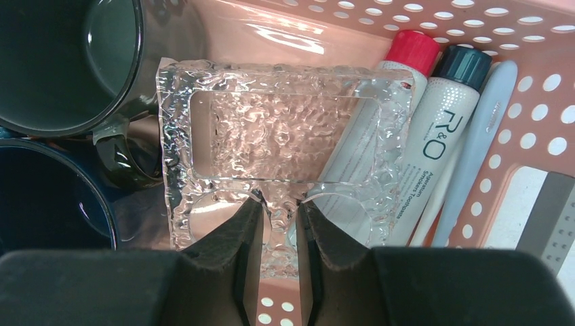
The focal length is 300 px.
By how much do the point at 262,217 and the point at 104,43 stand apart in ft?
0.533

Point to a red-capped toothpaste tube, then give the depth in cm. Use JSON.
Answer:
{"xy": [413, 51], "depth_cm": 16.4}

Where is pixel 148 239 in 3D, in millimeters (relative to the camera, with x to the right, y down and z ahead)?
(-76, 43, 164)

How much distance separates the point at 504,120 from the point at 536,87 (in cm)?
2.2

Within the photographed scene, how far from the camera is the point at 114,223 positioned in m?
0.129

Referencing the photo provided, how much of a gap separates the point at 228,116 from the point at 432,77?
0.127 metres

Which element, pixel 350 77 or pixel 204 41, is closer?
pixel 350 77

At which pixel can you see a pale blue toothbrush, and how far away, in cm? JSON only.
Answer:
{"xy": [474, 156], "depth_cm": 17.3}

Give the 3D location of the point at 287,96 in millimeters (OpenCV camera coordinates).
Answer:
(1, -29, 127)

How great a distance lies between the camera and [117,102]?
0.114 meters

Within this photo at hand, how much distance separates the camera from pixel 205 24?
18.8 centimetres

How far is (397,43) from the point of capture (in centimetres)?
16.5

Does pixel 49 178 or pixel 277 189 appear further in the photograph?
pixel 49 178

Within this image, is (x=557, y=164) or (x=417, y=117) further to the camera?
(x=417, y=117)

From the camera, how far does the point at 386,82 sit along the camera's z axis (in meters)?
0.130

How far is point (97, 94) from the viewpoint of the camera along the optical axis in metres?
0.182

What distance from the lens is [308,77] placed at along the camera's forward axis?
0.401 ft

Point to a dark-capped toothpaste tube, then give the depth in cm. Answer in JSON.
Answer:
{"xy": [441, 136], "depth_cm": 17.2}

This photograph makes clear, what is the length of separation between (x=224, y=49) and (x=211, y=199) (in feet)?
0.350

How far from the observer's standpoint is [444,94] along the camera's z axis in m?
0.167

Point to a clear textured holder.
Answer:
(271, 129)
